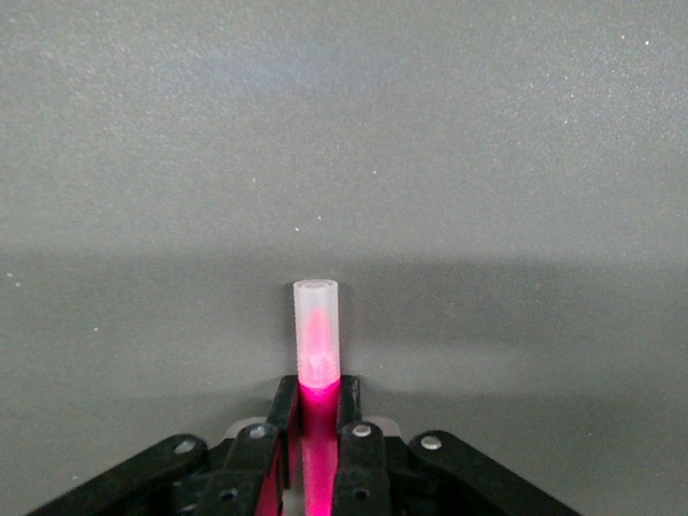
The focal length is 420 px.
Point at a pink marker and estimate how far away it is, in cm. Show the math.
Pixel: (316, 305)
Edge pixels: (301, 398), (338, 396)
Apparent span = √((338 - 301)² + (398 - 396)²) = 37 px
Physical span ≈ 1.3 cm
Distance = focal length · physical span / apparent span = 420 · 1.3 / 37 = 14.8 cm
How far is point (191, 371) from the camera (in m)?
0.155
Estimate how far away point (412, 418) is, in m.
0.162
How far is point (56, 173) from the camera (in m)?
0.140
